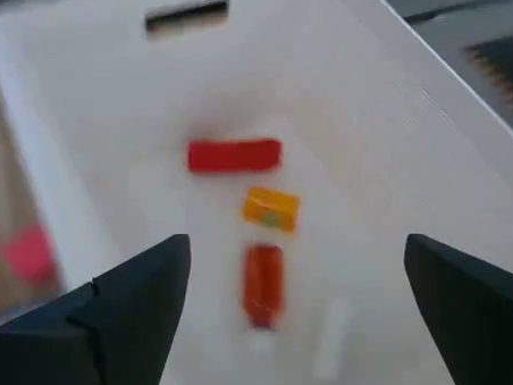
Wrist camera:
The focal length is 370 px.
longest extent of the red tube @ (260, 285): 8.3 centimetres.
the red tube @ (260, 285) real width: 4.0 centimetres.
